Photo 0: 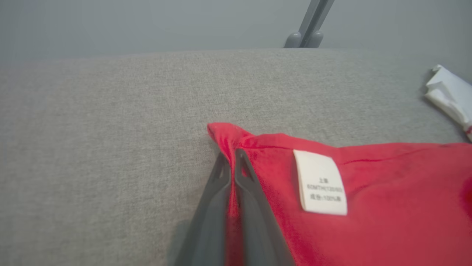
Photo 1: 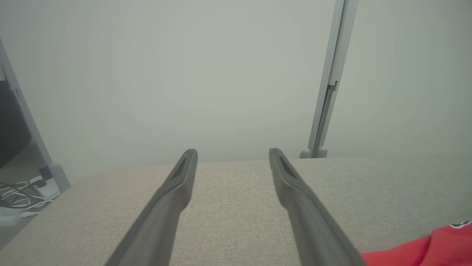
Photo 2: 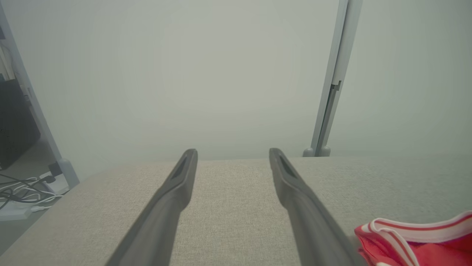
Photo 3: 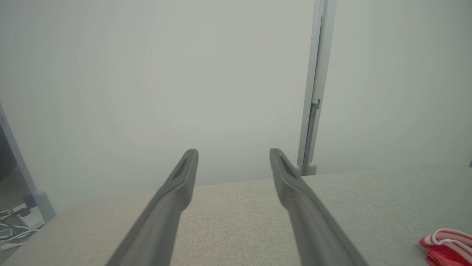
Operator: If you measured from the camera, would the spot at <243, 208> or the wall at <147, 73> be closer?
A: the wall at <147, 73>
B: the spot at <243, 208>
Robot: B
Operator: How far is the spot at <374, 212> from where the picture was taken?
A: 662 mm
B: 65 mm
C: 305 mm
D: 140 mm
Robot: C
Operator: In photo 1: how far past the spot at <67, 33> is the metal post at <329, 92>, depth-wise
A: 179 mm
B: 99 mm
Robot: A
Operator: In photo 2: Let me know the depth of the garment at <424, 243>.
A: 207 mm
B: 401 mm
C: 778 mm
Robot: A
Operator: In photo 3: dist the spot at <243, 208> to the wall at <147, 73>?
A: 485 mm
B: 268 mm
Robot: A
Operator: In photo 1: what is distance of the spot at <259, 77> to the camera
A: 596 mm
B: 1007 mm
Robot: A
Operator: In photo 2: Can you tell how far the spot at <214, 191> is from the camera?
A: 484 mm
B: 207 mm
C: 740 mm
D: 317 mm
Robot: D
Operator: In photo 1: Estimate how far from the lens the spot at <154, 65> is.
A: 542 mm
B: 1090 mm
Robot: A
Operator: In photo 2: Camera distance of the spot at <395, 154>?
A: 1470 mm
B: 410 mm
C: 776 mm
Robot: C
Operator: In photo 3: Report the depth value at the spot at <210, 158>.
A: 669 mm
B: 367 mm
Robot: A
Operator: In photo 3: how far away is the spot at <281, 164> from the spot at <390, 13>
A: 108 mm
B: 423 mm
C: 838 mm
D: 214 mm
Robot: C
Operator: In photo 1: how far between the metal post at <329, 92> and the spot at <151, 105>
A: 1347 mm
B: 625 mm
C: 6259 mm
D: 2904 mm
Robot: B
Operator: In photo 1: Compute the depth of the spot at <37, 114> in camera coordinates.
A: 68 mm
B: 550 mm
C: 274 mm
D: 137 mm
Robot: B
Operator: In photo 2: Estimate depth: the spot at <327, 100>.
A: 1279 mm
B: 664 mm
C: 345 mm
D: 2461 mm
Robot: B
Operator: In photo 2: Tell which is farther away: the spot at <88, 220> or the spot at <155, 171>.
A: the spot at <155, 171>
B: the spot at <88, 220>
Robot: A
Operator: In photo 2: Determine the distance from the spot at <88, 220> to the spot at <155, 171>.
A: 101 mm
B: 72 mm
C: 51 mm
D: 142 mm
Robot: D
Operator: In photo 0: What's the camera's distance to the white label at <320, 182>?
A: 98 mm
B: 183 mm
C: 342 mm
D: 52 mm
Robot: A
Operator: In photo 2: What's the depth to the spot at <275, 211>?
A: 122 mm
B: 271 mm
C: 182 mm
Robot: B
